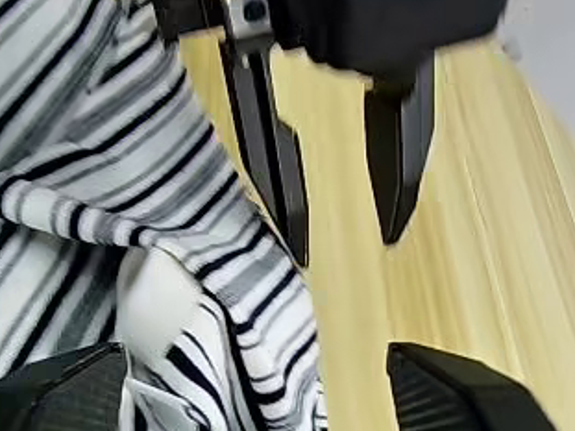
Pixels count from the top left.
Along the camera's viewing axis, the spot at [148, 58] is 23 cm out.
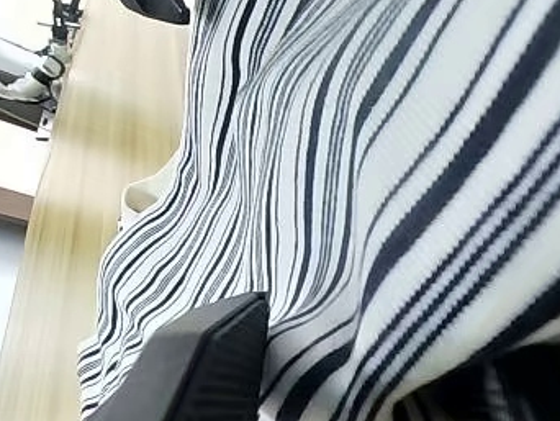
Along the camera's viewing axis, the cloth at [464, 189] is 7 cm out.
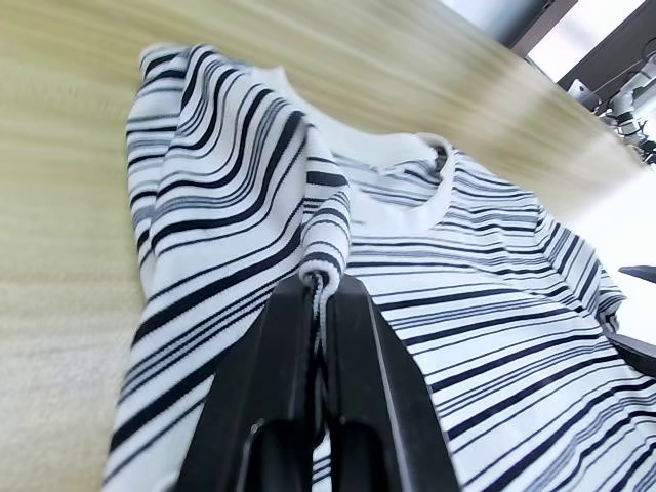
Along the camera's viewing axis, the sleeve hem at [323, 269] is 9 cm out.
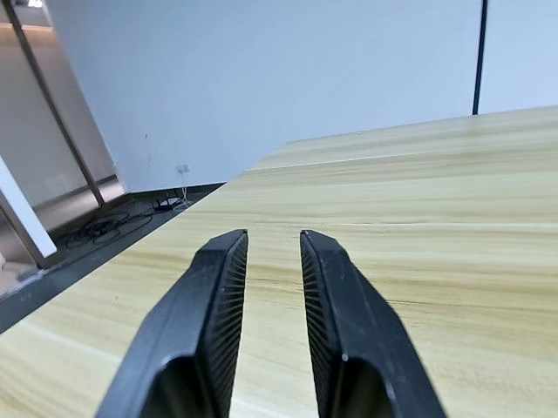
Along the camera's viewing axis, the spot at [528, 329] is 15 cm out.
